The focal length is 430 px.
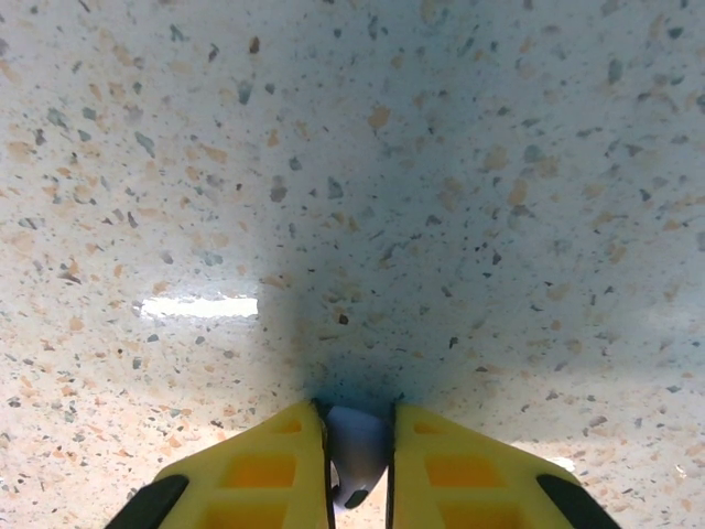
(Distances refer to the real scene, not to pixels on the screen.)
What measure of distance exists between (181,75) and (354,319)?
0.169 ft

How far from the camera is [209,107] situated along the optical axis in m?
0.069

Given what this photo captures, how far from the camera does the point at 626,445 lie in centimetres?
9.3

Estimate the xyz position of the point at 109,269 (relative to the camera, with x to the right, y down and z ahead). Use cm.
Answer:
(-4.7, 0.0, 8.3)

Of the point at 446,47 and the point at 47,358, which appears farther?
the point at 47,358

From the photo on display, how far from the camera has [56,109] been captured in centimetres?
7.1

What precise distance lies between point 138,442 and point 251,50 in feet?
0.295

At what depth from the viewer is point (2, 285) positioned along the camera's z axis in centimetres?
8.6

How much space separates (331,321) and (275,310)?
1.1 cm

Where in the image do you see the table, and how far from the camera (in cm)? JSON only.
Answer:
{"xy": [441, 165], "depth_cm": 7.1}

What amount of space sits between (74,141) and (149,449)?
7.1 cm

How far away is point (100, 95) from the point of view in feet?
0.228

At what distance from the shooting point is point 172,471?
6.4cm

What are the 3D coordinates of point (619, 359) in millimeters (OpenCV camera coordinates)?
(52, 18, 84)

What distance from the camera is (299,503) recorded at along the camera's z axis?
56mm

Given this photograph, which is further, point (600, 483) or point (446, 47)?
point (600, 483)

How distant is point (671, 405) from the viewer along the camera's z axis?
88mm
